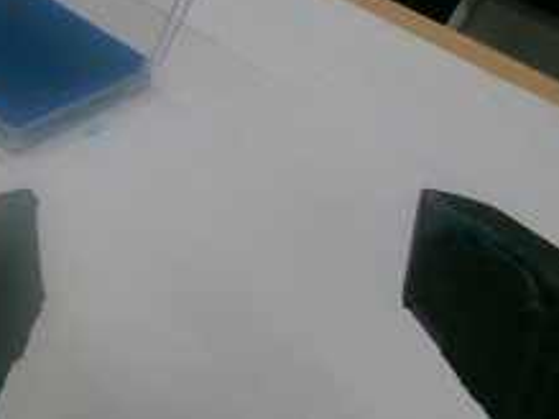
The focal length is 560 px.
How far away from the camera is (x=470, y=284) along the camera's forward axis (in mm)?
88

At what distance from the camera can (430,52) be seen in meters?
0.415

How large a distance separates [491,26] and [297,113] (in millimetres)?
1511

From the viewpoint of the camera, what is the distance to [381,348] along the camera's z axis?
0.212m

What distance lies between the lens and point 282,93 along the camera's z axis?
317mm

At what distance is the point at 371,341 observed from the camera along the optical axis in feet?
0.699

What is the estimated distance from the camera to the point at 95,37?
0.890 ft

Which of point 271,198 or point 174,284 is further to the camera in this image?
point 271,198

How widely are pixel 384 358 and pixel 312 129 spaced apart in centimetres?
13.5

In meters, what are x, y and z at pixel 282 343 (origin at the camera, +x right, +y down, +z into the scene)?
(0.000, 0.047, 0.199)

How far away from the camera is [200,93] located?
29.3 cm

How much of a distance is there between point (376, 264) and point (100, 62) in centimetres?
15.8

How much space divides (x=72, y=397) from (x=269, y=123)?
176 millimetres

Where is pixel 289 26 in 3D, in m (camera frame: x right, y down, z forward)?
(0.006, -0.123, 0.380)

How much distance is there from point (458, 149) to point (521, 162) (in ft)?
0.131

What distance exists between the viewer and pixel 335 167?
28.4cm

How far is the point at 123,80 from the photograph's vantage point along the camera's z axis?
25.7 centimetres

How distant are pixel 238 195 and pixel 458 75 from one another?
0.224 metres

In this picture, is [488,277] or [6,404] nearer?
[488,277]

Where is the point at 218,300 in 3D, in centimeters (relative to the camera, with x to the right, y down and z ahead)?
(-2.3, 3.3, 20.2)

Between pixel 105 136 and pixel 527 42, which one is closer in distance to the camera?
pixel 105 136

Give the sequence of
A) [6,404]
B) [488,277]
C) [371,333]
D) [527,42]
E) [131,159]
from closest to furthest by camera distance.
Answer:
[488,277]
[6,404]
[371,333]
[131,159]
[527,42]

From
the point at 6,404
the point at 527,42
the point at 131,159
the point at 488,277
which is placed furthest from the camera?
the point at 527,42
